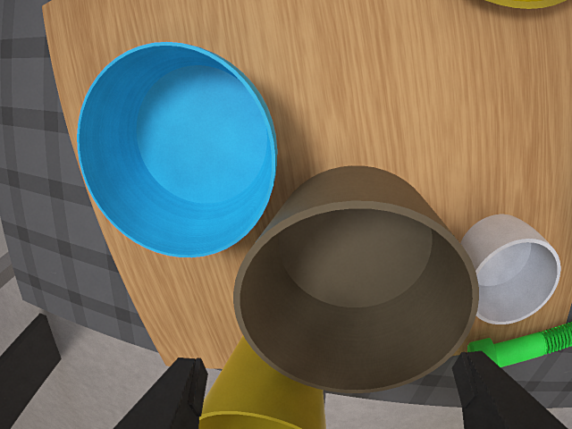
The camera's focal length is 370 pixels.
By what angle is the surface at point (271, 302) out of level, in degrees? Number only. 84
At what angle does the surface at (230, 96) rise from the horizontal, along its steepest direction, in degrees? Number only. 0
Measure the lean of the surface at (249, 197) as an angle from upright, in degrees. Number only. 19
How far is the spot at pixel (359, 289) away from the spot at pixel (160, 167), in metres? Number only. 0.152
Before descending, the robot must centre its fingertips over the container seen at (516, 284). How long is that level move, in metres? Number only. 0.105
